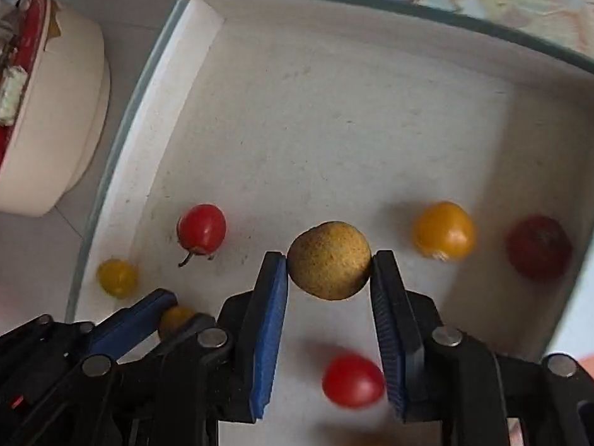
1. Is the orange fruit at (442, 230) less broad than 1cm? Reply YES or NO.
NO
2. If the orange fruit at (442, 230) were picked up and set down at the yellow tomato at (116, 275), which way would it have moved across the image: left or right?
left
3. To get the tray at (296, 110) to the yellow tomato at (116, 275), which way does it have to go in the frame: down or up?
down
4. is the tray at (296, 110) down or up from the orange fruit at (442, 230) in the frame
up
5. When the tray at (296, 110) is moved to the yellow tomato at (116, 275), does it go right or left in the photo?
left
6. So to get the yellow tomato at (116, 275) to the orange fruit at (442, 230), are we moving it closer to the camera or farther from the camera?
closer
